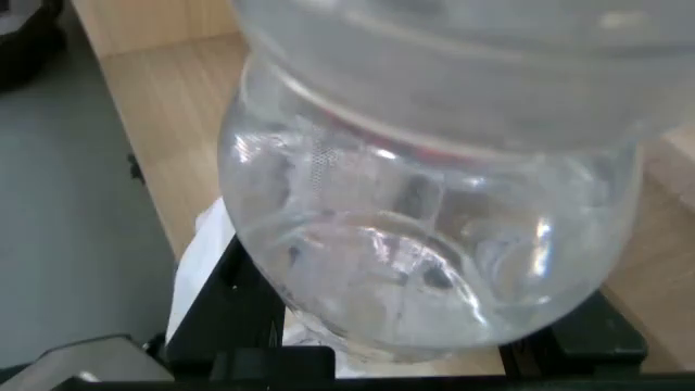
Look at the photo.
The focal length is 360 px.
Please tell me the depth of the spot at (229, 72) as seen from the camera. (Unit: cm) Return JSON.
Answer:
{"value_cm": 50.8}
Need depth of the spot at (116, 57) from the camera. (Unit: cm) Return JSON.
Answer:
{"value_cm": 50.0}
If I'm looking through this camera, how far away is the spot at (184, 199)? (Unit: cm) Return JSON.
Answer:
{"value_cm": 40.1}
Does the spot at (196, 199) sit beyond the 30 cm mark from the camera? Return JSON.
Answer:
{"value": true}
